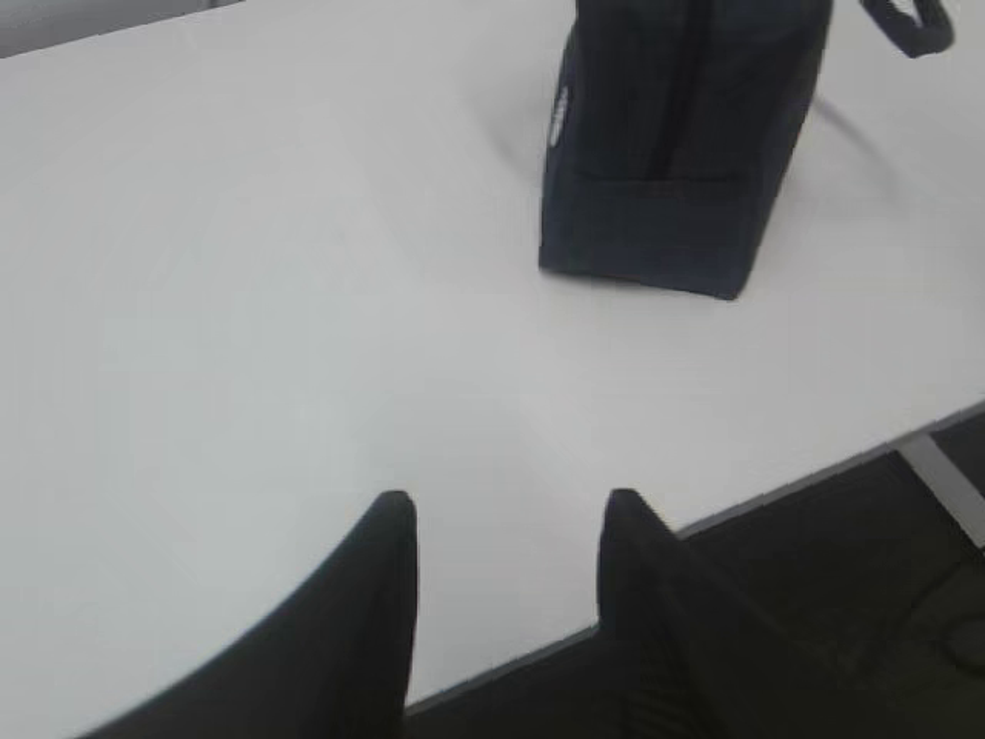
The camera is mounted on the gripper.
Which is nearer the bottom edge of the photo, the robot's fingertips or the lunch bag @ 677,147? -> The robot's fingertips.
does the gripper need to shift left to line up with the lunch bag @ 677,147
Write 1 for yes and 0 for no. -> 0
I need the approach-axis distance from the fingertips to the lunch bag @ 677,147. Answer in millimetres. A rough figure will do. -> 262 mm.
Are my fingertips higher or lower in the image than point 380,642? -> Higher.
